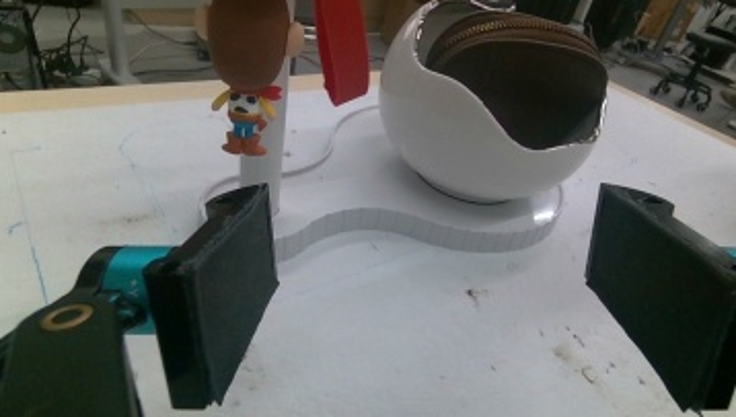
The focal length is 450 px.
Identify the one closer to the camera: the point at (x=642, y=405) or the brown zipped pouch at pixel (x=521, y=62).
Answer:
The point at (x=642, y=405).
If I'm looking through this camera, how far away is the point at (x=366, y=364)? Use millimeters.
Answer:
Close to 187 mm.
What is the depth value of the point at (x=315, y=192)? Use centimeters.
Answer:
Approximately 25.6 cm.
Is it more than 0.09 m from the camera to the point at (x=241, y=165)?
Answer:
yes
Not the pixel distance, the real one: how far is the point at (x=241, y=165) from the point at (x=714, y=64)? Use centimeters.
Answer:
Estimated: 363.3 cm.
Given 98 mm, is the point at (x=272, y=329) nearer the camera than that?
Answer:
no
